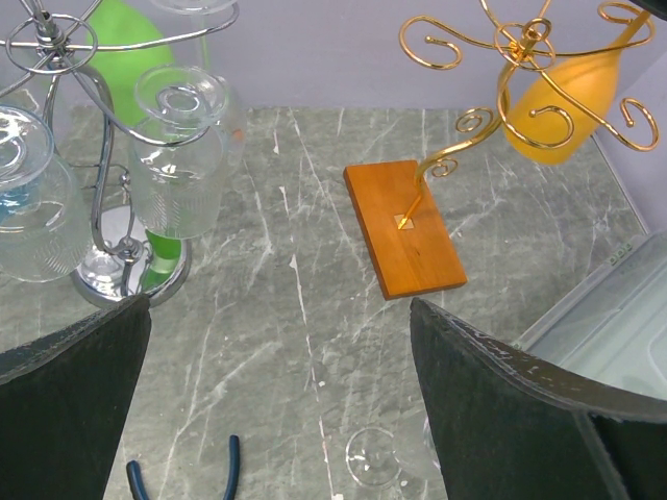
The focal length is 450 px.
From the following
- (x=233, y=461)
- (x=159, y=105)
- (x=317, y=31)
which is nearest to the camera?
(x=159, y=105)

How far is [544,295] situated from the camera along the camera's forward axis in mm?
684

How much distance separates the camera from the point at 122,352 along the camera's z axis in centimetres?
12.2

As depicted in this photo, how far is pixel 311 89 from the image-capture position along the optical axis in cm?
72.5

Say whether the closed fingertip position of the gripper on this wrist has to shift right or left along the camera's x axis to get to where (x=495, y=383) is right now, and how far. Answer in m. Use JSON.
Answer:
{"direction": "right", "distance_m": 0.049}

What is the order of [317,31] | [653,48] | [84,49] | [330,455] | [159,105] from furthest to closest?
[653,48] → [317,31] → [330,455] → [84,49] → [159,105]

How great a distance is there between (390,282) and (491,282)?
0.165 metres

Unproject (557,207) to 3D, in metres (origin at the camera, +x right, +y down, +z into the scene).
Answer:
(0.368, -0.070, 0.774)

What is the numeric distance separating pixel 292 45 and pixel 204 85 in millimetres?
413

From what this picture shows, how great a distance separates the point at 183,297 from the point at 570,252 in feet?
1.938

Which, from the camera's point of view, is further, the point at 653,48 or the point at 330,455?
the point at 653,48

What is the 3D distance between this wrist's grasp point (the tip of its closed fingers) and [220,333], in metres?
0.421

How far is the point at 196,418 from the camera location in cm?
49.2

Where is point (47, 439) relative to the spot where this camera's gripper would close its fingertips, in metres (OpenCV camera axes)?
(-0.038, 0.019, -0.064)

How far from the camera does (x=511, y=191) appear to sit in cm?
76.7

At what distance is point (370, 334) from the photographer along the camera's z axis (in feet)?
1.932

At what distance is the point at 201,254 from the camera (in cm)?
58.4

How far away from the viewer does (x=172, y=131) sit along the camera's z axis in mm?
260

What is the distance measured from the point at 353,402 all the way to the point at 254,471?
0.454ft

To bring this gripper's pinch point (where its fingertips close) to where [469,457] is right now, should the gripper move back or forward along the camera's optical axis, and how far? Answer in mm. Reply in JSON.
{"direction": "back", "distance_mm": 48}

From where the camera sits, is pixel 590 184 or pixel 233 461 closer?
pixel 233 461

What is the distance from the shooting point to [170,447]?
1.549 ft

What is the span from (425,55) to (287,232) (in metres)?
0.359

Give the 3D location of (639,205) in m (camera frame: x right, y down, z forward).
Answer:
(0.558, -0.081, 0.865)

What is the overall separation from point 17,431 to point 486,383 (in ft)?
0.289

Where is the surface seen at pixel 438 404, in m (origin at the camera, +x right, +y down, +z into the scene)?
(0.027, 0.041, 0.121)
